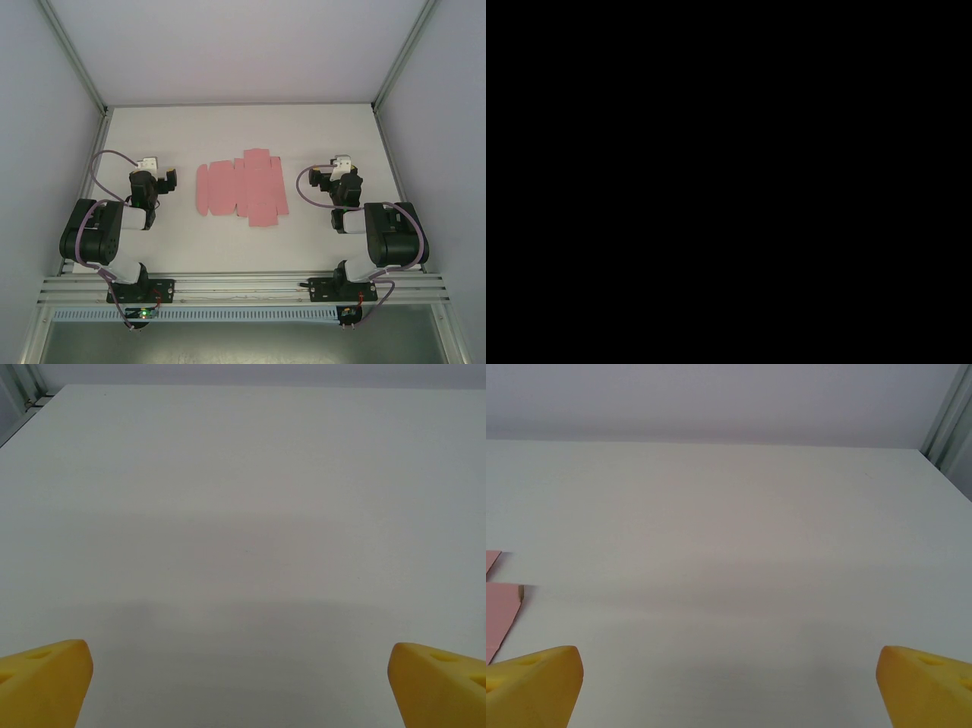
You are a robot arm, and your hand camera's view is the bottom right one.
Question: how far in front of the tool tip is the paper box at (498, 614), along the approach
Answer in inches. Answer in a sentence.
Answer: The approach-axis offset between the TCP and the paper box at (498, 614) is 3.8 inches.

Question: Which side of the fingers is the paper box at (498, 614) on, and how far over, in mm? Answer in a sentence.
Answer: The sideways correction needed to align the end effector with the paper box at (498, 614) is 165 millimetres left.

